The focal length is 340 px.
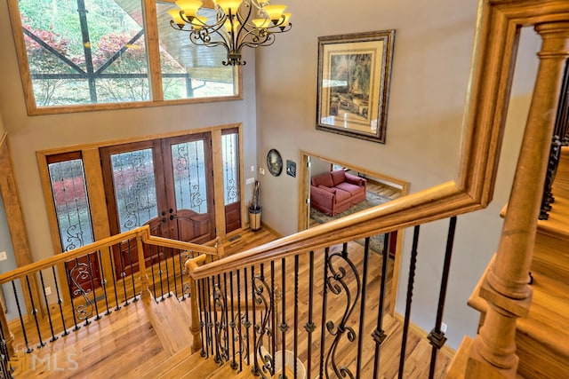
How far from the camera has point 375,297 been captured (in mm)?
5086

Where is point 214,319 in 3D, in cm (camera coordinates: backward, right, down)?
(-250, -51, 95)

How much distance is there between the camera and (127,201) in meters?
5.17

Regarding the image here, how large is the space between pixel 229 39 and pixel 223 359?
8.22ft

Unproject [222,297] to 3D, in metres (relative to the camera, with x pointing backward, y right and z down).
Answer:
(-2.23, -0.40, 0.71)

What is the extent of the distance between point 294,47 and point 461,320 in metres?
4.29

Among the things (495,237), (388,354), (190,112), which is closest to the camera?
(495,237)

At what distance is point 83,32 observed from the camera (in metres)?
4.28

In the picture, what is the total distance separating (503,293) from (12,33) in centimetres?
498

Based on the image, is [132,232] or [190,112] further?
[190,112]

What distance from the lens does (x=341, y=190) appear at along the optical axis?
8.20 meters

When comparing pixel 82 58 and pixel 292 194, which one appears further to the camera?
pixel 292 194

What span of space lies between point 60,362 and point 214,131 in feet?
12.6

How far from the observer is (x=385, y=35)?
3.88 m

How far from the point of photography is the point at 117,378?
2984 millimetres

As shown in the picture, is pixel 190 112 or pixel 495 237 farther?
pixel 190 112

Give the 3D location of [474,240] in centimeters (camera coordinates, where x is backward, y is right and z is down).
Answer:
(-358, 199, 53)

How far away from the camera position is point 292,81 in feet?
17.6

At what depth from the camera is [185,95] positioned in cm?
538

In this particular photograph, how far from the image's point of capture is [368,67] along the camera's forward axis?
4160 mm

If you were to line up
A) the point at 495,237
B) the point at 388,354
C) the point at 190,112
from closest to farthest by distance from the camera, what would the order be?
the point at 495,237
the point at 388,354
the point at 190,112

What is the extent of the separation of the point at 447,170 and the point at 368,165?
1055 mm

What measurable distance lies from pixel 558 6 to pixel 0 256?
5326 millimetres
